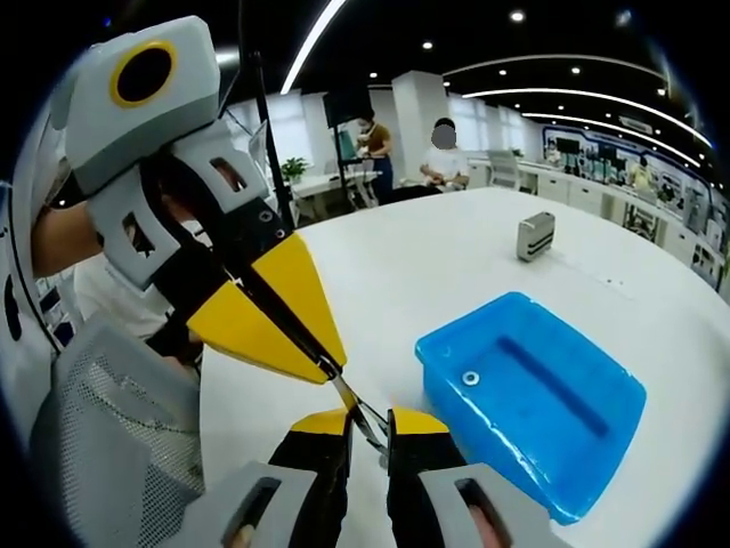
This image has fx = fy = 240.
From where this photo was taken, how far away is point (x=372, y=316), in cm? 28.9
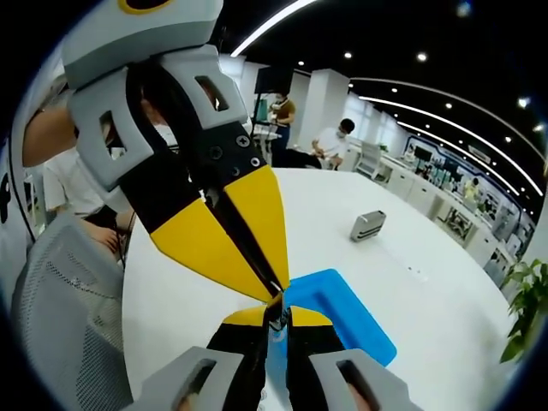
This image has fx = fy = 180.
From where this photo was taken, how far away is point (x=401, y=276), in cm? 33.3
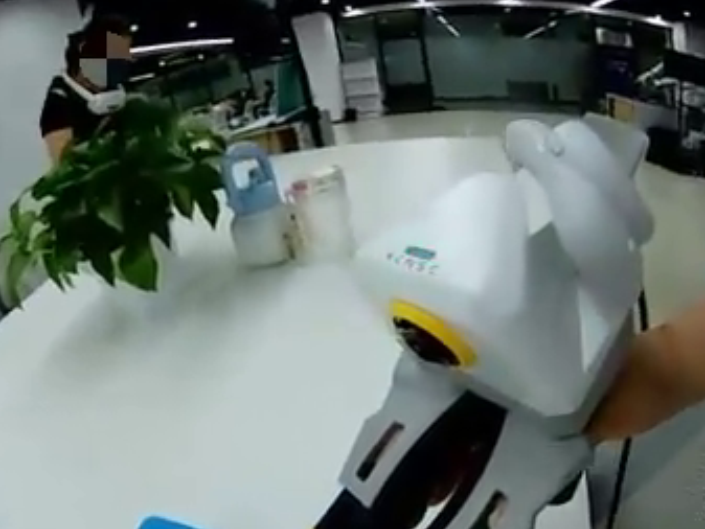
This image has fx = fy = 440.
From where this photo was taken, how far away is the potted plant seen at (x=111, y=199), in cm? 48.9
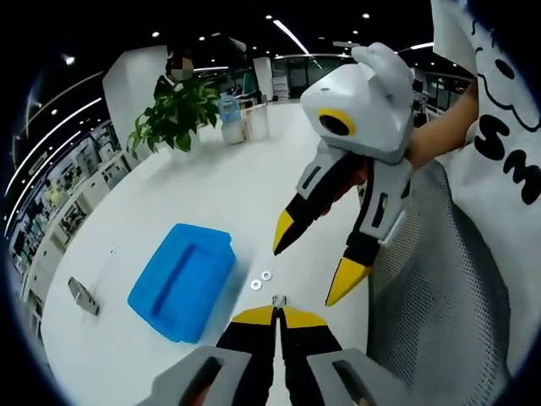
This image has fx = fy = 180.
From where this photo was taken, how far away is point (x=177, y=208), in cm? 40.5
